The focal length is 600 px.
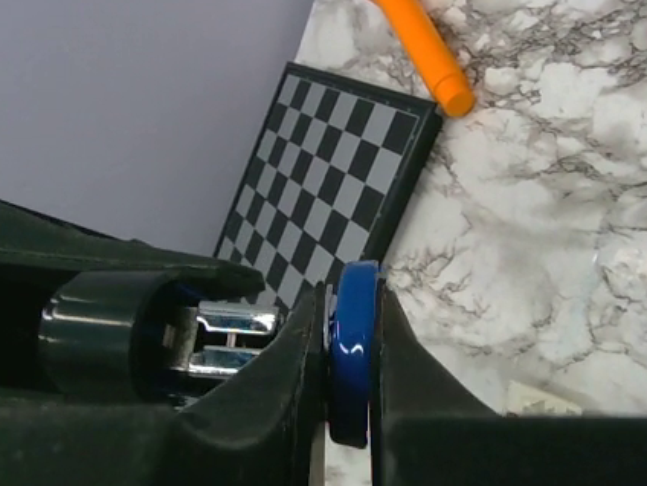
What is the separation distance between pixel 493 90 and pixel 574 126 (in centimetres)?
8.9

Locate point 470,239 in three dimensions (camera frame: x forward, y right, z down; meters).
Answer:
(0.440, 0.110, -0.003)

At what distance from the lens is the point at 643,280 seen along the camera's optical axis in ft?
1.053

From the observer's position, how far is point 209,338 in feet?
0.417

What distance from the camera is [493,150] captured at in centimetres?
44.2

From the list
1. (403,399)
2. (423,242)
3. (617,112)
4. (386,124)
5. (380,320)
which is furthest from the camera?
(386,124)

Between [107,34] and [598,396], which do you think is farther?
[107,34]

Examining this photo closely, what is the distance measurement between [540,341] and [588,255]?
0.061 metres

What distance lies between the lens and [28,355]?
0.181 meters

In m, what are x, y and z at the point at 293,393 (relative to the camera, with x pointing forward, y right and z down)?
(0.088, -0.004, 0.022)

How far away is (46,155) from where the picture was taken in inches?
27.36

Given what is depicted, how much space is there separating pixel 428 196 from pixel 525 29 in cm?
15.0

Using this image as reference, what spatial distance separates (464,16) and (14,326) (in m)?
0.449

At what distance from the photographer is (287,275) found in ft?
2.013

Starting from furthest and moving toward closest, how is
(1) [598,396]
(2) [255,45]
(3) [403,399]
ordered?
(2) [255,45] > (1) [598,396] > (3) [403,399]

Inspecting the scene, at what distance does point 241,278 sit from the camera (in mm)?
142

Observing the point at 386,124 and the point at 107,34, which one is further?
the point at 107,34

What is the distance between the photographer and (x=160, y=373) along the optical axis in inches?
4.88

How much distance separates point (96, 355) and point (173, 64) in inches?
26.69

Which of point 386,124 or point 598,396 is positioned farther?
point 386,124

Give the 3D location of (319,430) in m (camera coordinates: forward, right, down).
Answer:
(0.116, -0.001, 0.036)

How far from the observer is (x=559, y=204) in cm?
38.1

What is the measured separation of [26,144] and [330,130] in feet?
1.117
